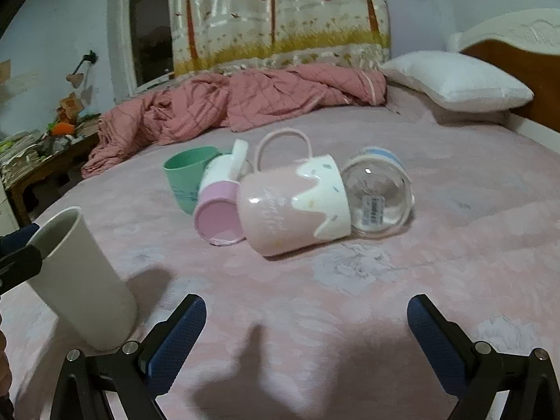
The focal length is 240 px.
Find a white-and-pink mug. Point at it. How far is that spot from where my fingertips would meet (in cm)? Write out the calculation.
Where the fingertips would meet: at (309, 291), depth: about 12.9 cm
White-and-pink mug: at (291, 207), depth: about 19.8 cm
Forward = object depth - fingertip depth = 19.8 - 12.9 = 6.9 cm
Right of the fingertips: about -1.5 cm
Down from the fingertips: about -5.1 cm
Distance = sqrt(forward^2 + right^2 + down^2) = sqrt(6.9^2 + (-1.5)^2 + (-5.1)^2) = 8.7 cm
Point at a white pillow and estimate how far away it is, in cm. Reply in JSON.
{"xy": [459, 81], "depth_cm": 51.1}
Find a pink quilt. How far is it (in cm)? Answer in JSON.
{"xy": [249, 99], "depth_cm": 92.6}
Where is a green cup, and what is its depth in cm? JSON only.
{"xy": [184, 168], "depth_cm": 29.8}
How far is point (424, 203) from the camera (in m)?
0.275
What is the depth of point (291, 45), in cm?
99.5
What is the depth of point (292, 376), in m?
0.122
